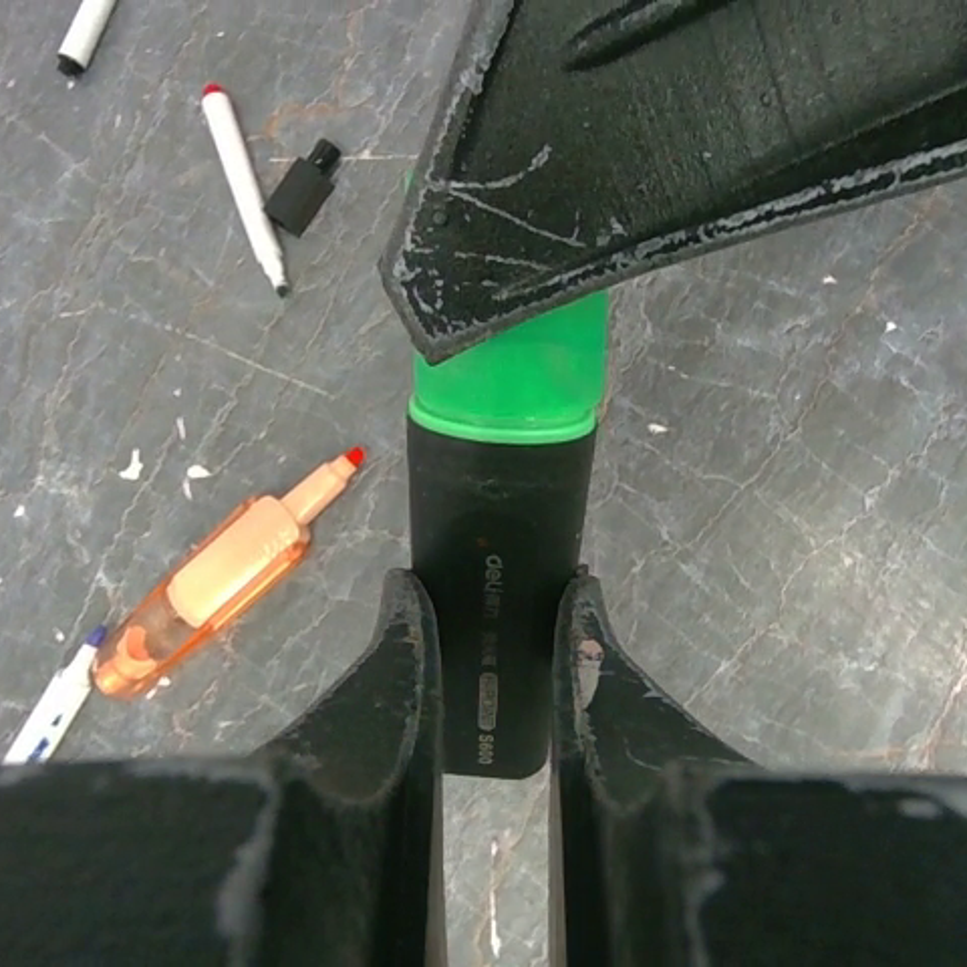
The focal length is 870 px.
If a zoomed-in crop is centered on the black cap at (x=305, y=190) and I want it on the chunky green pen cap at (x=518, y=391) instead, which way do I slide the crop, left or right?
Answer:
right
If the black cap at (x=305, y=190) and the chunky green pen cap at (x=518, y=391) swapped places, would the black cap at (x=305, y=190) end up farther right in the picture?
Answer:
yes
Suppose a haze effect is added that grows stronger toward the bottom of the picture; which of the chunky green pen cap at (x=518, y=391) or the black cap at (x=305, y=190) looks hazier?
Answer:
the chunky green pen cap
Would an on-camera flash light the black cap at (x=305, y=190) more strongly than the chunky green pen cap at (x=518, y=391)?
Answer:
no
